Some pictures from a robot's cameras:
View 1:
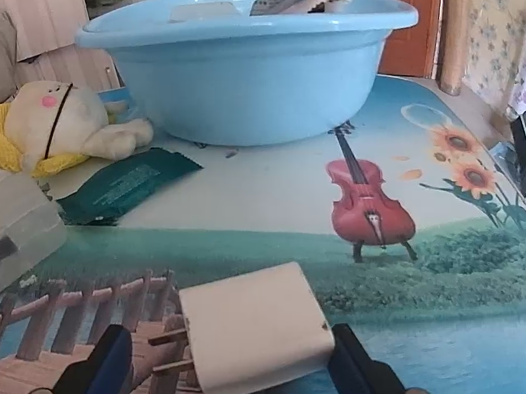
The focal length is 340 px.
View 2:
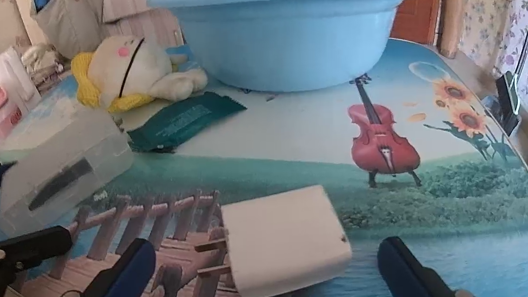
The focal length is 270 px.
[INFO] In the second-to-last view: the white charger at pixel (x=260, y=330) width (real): 44mm
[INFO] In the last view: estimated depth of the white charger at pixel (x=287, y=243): 97mm
